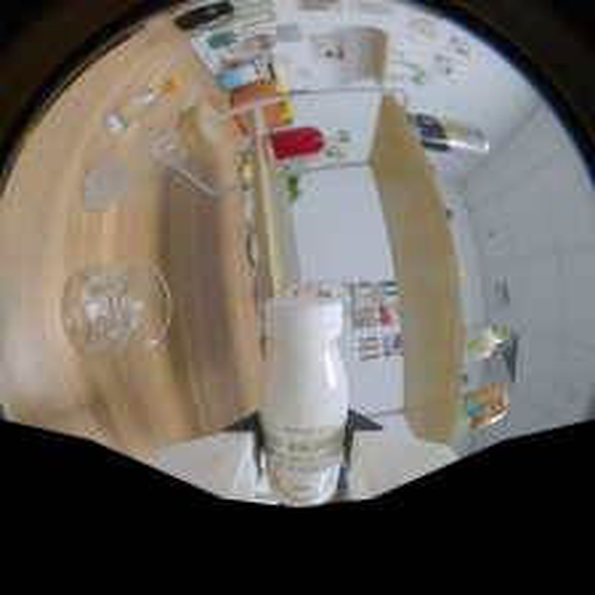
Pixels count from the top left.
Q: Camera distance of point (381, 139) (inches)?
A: It's about 10.3 in away.
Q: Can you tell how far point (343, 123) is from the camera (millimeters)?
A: Roughly 1078 mm from the viewpoint.
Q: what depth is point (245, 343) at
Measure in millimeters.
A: I'd estimate 518 mm.
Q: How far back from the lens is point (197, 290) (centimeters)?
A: Somewhere near 35.2 cm.
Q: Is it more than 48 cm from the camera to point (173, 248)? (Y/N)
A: N
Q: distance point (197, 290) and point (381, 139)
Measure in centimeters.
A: ~36.9 cm
